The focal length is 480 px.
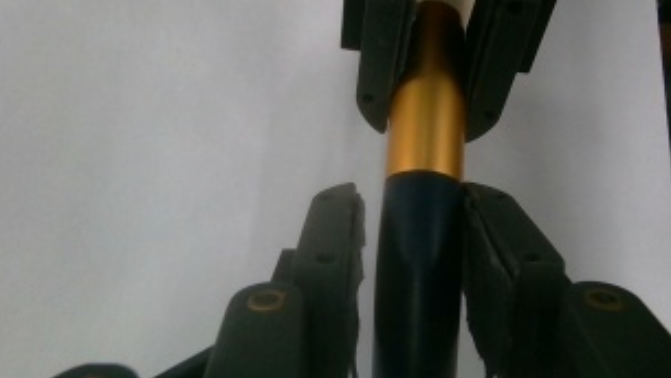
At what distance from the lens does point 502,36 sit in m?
0.097

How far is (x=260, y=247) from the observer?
5.73 inches

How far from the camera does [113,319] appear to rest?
5.34 inches

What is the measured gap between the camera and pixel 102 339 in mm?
134

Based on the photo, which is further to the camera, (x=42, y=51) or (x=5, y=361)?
(x=42, y=51)

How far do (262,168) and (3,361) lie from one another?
3.41 inches

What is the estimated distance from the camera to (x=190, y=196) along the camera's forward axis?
0.490 ft

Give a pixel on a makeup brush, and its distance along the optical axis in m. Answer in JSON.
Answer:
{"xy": [423, 128], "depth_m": 0.090}

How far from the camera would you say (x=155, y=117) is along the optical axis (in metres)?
0.157

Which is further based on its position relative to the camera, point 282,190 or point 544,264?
point 282,190

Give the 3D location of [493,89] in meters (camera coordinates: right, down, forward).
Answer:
(0.032, -0.020, 0.096)

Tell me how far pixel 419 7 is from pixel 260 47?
0.082 m

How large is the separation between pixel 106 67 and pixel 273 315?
0.433 ft

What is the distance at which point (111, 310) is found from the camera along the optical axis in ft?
0.447

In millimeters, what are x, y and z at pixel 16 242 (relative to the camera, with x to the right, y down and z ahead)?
(-91, 15, 141)

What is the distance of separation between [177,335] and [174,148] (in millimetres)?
57

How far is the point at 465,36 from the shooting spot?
0.329 feet

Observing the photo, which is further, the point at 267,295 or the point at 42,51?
the point at 42,51
